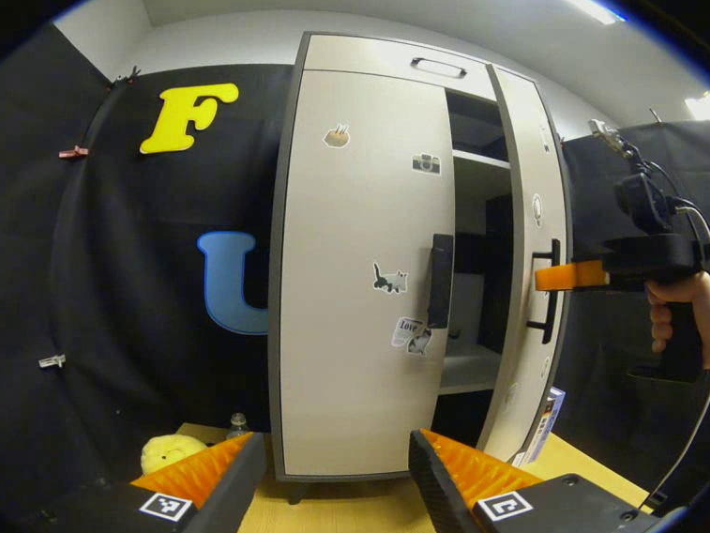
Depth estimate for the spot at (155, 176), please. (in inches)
27.2 inches
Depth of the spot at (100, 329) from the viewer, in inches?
25.1 inches
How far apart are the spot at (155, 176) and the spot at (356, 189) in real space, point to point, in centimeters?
65.3 centimeters
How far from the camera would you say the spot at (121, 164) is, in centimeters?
65.3 centimeters
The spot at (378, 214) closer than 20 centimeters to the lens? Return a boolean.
False
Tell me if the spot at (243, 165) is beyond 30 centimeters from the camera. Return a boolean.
True
